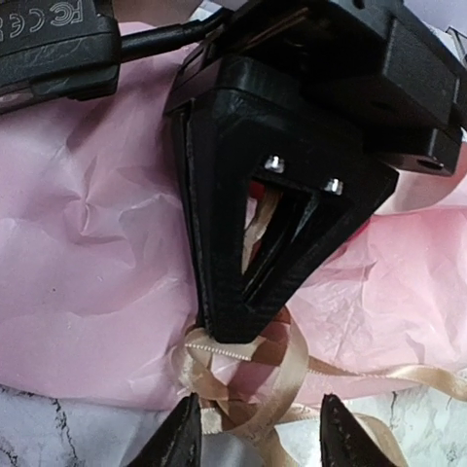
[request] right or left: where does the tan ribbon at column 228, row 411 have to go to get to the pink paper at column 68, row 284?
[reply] left
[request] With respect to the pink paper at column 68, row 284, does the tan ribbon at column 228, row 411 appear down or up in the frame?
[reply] down
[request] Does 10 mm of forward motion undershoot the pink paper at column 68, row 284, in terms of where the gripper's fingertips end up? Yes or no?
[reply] yes
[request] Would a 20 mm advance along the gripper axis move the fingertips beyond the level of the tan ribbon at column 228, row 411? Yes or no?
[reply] yes
